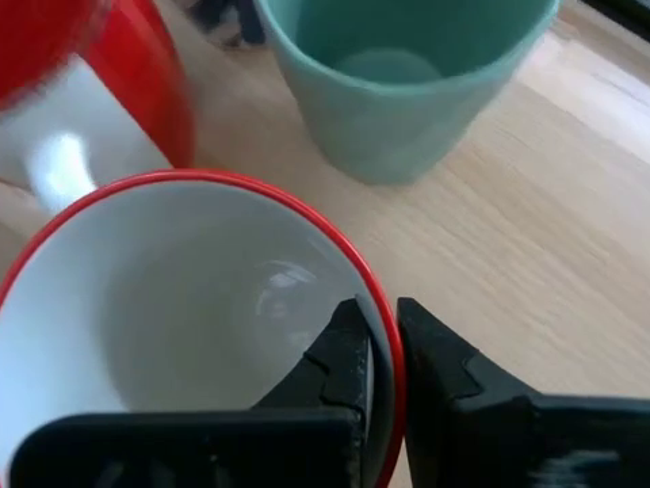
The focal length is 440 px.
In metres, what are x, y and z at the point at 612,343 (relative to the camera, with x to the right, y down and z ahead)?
(0.129, 0.044, 0.191)

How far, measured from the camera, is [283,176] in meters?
0.22

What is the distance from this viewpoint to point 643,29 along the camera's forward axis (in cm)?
26.6

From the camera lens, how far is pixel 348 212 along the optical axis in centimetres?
21.2

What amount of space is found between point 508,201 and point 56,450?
0.21 metres

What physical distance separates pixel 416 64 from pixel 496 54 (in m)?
0.06

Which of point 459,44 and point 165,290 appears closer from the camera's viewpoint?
point 165,290

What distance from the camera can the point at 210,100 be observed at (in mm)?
229

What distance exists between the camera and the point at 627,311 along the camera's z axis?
194 millimetres

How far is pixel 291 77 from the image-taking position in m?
0.14

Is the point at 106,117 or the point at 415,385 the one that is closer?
the point at 415,385

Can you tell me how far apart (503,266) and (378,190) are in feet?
0.22

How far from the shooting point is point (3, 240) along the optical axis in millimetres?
275

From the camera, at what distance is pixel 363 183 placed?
0.21m

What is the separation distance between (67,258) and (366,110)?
8.6 cm

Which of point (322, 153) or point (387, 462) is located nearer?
point (387, 462)

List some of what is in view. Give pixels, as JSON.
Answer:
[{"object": "teal mug", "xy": [402, 82]}]

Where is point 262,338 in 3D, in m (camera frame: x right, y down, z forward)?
(-0.019, 0.028, 0.133)
